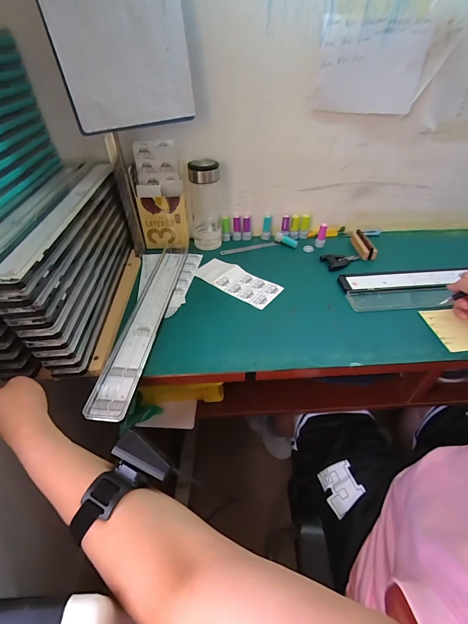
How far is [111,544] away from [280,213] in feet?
2.34

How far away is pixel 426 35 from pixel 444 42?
0.04 m

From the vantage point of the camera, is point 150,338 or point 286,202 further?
point 286,202

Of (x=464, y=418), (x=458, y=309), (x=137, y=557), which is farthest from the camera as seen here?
(x=464, y=418)

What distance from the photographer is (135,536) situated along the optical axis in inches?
10.79

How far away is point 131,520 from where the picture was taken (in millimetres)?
284

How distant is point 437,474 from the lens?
1.159ft

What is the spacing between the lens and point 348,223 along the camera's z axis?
795mm

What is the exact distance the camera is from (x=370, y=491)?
479 mm

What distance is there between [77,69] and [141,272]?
0.37m

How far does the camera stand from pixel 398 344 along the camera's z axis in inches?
20.79

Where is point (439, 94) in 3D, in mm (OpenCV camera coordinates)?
(429, -454, 627)

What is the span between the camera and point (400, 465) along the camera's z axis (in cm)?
50.1

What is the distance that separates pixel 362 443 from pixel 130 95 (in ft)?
2.44

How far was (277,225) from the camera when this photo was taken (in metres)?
0.79

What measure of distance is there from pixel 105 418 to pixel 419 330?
54.6 centimetres

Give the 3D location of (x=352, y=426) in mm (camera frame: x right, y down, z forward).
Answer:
(232, 225, 588)

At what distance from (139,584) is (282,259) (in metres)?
0.62

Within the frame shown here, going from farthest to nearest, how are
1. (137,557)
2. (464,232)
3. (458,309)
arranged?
1. (464,232)
2. (458,309)
3. (137,557)

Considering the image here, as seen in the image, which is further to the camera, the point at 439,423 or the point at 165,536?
the point at 439,423

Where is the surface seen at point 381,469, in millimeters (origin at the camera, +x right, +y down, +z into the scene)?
(246, 262, 501)

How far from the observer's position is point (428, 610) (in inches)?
6.16

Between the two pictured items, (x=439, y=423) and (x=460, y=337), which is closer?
(x=460, y=337)
